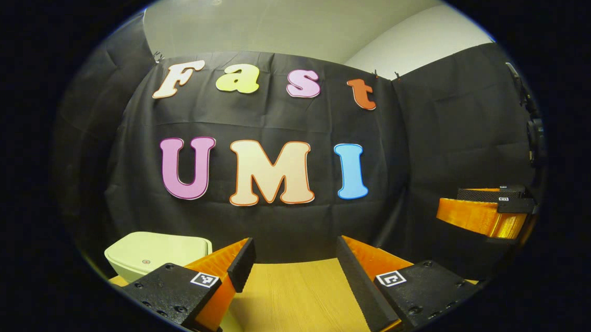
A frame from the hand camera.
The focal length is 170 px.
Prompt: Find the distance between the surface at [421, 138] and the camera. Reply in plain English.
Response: Along the camera's viewing axis, the surface at [421, 138] is 70.2 cm out.

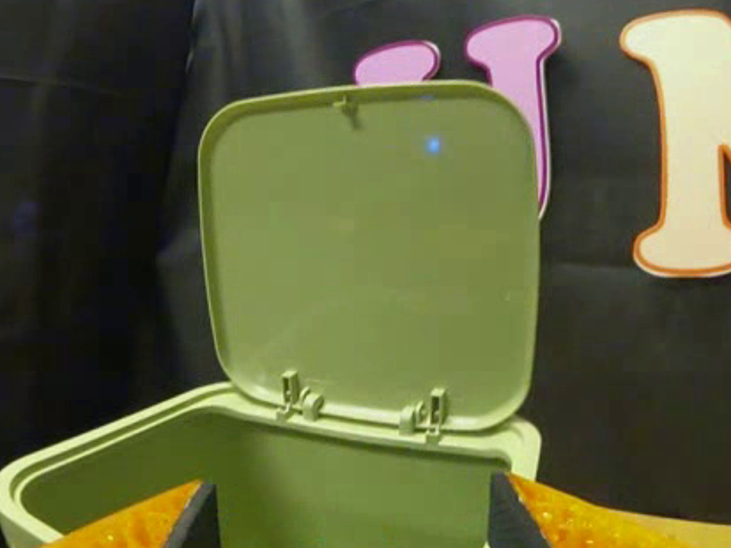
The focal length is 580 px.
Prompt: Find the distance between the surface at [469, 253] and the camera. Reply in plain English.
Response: Along the camera's viewing axis, the surface at [469, 253] is 28.5 cm out.

